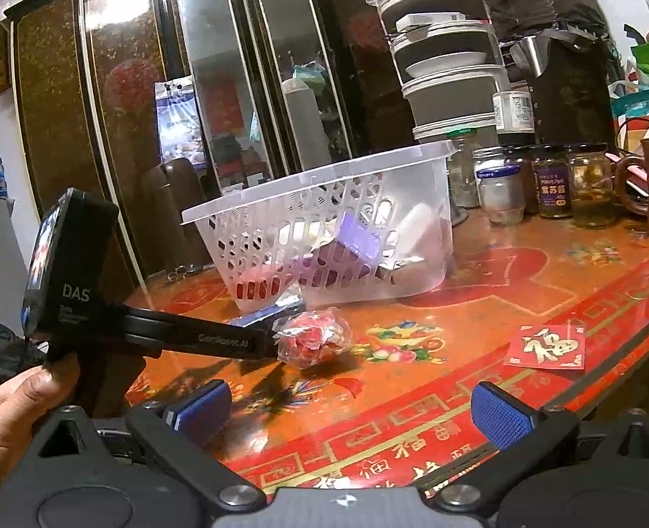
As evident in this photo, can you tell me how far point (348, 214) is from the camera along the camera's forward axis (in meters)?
0.32

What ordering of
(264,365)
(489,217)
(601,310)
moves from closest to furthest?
(601,310)
(264,365)
(489,217)

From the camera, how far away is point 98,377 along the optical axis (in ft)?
0.60

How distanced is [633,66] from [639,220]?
0.64 m

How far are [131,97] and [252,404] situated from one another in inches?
52.27

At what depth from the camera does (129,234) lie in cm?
124.1

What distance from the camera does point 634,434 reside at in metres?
0.06

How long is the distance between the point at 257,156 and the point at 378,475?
134.2 centimetres

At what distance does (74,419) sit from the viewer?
7.3cm

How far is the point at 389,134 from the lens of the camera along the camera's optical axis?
1.48 m

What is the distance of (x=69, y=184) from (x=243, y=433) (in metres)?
1.33

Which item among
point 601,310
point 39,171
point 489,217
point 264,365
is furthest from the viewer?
point 39,171

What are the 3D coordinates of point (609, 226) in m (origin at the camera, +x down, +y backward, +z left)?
(-0.054, -0.368, -0.349)

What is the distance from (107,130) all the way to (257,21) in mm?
697

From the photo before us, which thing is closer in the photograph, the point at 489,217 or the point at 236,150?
the point at 489,217

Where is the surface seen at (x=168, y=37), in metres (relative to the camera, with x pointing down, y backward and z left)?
(-0.861, -1.154, 0.599)

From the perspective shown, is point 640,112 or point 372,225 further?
point 640,112

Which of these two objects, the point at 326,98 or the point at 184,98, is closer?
the point at 184,98

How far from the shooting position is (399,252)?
32.3 centimetres

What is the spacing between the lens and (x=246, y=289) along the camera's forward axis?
408mm

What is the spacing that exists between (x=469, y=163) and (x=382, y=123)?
928mm

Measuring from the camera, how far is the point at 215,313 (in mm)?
464

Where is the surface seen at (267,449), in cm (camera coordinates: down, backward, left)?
(10.4, -19.3, 3.4)
